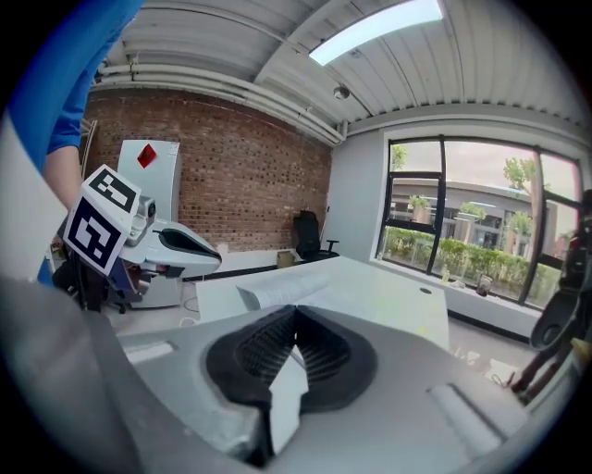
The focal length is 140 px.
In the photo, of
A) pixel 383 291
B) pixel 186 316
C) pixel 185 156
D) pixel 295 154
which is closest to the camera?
pixel 383 291

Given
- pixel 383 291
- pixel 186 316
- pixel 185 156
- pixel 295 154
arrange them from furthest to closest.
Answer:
pixel 295 154 → pixel 185 156 → pixel 186 316 → pixel 383 291

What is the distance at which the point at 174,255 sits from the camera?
139mm

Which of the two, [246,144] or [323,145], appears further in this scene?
[323,145]

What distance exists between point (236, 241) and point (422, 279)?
9.273 feet

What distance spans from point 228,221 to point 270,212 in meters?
0.673

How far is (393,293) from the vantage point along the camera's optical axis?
1.470 ft

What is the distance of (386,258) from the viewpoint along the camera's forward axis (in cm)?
227.0

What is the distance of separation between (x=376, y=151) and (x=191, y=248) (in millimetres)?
2905

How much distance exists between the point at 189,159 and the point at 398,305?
7.498 ft

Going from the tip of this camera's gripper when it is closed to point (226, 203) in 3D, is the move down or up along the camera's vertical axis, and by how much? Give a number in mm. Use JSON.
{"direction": "up", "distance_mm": 521}

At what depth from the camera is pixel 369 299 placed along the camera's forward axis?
41.0cm

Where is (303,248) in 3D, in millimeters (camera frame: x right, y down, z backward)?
(106, 178, -2142)

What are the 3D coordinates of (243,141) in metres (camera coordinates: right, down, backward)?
(-0.762, -1.374, -1.698)

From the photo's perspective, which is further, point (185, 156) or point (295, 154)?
point (295, 154)

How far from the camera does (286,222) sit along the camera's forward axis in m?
2.445

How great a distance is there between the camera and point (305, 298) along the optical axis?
0.396 meters

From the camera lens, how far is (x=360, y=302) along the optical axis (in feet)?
1.288

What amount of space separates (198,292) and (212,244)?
5.559 ft

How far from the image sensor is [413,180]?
1.838 meters

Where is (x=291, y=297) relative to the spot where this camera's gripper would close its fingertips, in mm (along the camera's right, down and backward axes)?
(-8, 119, -271)

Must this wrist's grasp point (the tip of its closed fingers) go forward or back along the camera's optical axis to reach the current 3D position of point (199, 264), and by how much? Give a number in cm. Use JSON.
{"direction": "forward", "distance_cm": 5.7}

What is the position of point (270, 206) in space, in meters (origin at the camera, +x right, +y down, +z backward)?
(-0.426, -0.487, -2.199)

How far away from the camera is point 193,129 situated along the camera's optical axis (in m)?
1.266

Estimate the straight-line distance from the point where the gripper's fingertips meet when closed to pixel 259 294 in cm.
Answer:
26.4

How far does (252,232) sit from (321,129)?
212.7 centimetres

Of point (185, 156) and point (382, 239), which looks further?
point (382, 239)
